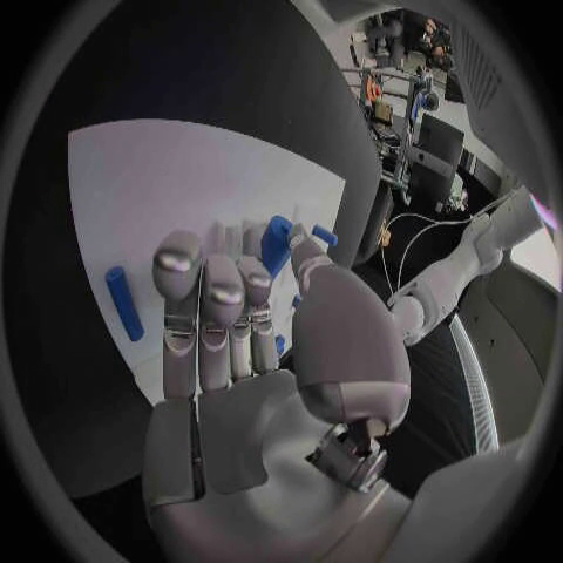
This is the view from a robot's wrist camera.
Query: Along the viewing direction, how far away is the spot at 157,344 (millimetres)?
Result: ~126 millimetres
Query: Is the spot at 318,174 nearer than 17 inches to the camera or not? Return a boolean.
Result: true
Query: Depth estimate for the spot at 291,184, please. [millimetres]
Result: ~172 millimetres
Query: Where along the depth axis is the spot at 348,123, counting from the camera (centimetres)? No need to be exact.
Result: ~21 centimetres
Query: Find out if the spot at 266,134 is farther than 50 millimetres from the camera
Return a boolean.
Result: true
